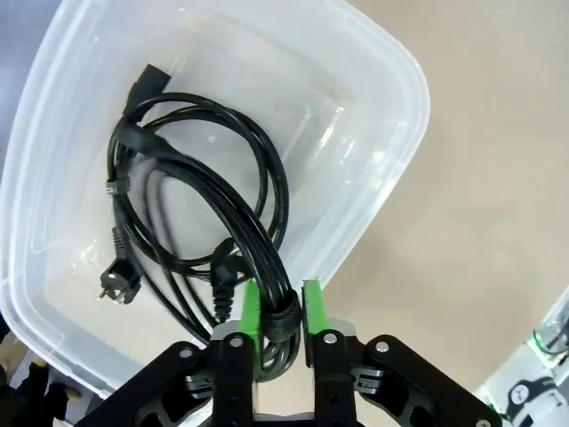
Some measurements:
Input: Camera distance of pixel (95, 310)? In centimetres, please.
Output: roughly 29.3 cm
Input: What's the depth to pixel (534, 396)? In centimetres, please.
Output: roughly 38.7 cm
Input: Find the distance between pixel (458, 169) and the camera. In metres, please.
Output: roughly 0.264 m
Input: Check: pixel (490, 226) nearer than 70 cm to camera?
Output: yep
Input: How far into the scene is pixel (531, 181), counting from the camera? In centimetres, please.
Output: roughly 26.5 cm
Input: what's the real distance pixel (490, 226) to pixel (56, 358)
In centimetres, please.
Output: roughly 43.1 cm
